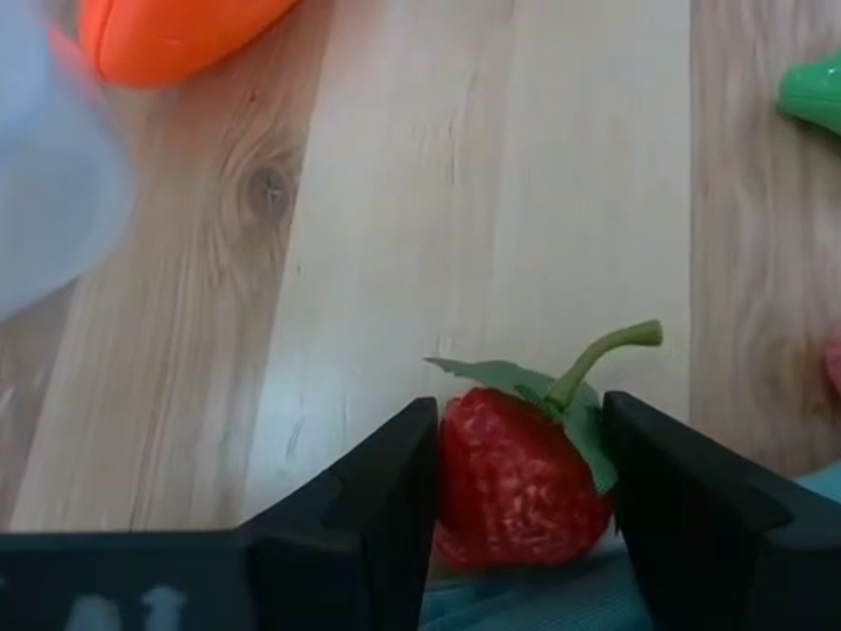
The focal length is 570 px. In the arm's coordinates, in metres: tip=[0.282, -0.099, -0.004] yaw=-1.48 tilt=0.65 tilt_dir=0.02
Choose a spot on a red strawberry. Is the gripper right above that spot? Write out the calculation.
Red strawberry: pixel (524, 509)
Where the gripper would land: (518, 420)
Gap right in the image ≈ -0.002 m
Gap up in the image ≈ -0.016 m
Image right, in the arm's axes = (cos(yaw), sin(yaw)) = (cos(-1.48), sin(-1.48)) = (0.091, -0.996)
Image up, in the arm's axes = (-sin(yaw), cos(yaw)) = (0.996, 0.091)
Move = gap right * image right + gap up * image up = -0.002 * (0.091, -0.996) + (-0.016) * (0.996, 0.091) = (-0.016, 0.001) m
Goal = tip + move = (0.282, -0.099) + (-0.016, 0.001) = (0.266, -0.098) m
Distance to move = sqrt((-0.016)^2 + 0.001^2) = 0.016 m
Lined up (within 0.02 m)? 0.016 < 0.02, so yes
